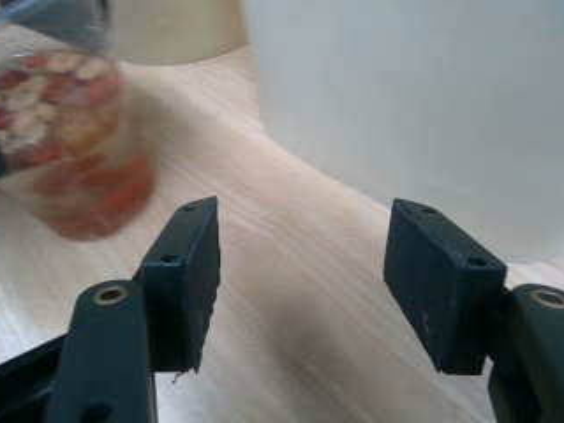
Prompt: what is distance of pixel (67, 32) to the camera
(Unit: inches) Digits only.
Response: 4.6

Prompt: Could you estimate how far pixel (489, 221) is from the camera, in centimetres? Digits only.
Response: 13.2

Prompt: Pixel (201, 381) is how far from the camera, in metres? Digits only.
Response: 0.123

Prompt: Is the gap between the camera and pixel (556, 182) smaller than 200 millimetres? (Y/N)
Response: Y

